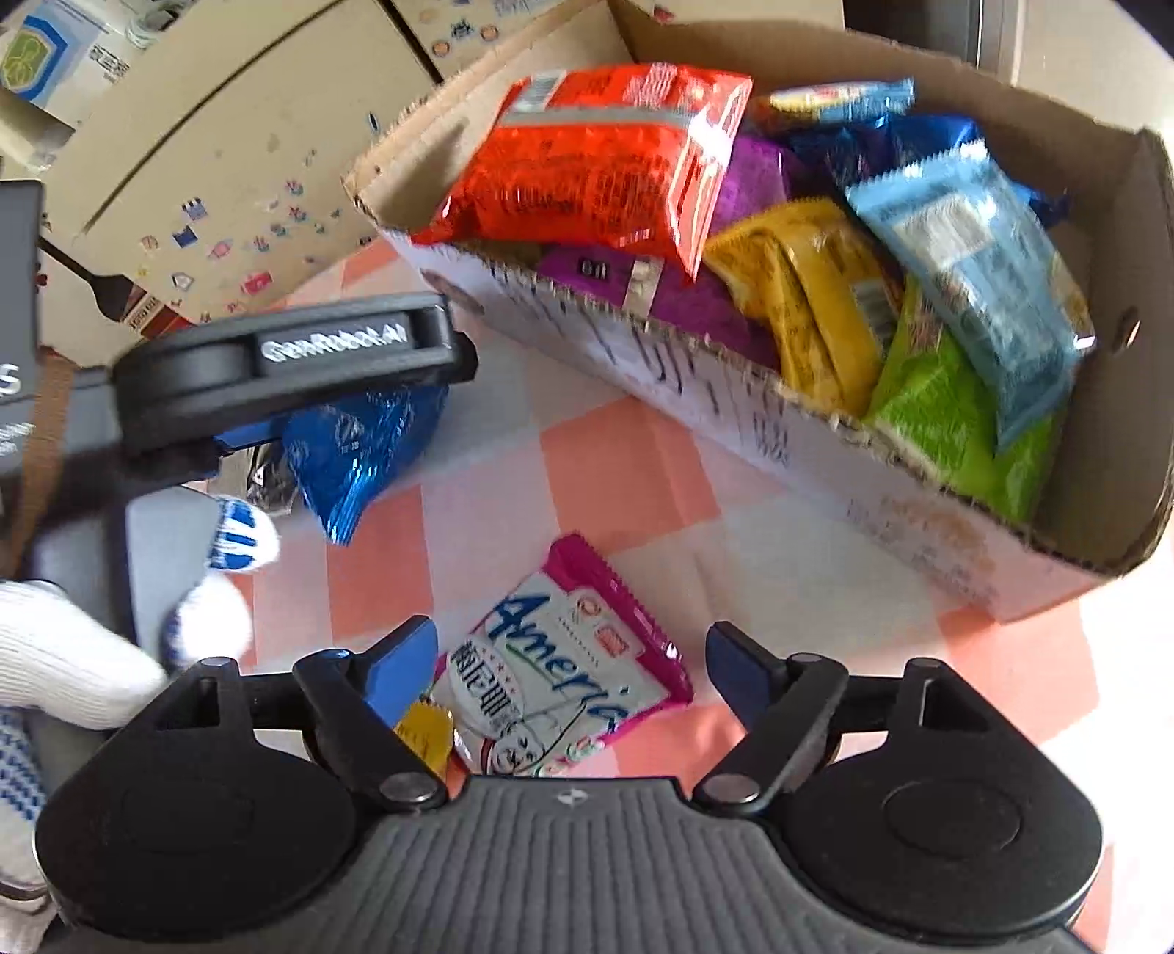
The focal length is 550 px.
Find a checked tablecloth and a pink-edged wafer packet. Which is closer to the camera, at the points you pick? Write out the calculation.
Checked tablecloth: pixel (660, 469), depth: about 18.7 cm
Pink-edged wafer packet: pixel (558, 660), depth: about 15.6 cm
Compare the depths: 15.6 < 18.7
Answer: pink-edged wafer packet
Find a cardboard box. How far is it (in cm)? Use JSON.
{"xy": [954, 528], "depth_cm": 10.3}
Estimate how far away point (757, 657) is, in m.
0.099
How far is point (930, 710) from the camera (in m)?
0.072
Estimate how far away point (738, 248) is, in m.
0.148
